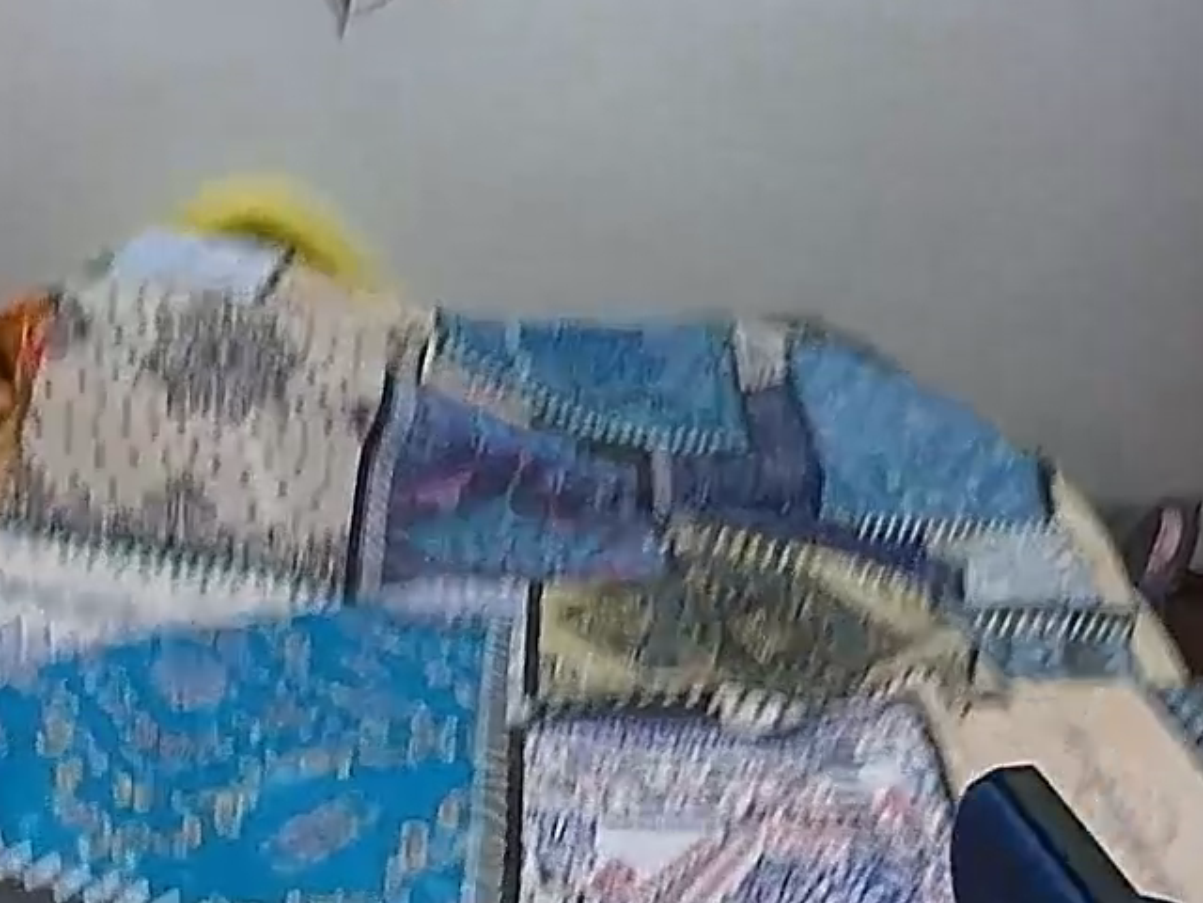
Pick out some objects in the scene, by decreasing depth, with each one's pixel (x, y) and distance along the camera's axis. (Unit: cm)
- yellow cloth: [282, 213], 157.7 cm
- white cloth: [166, 256], 84.2 cm

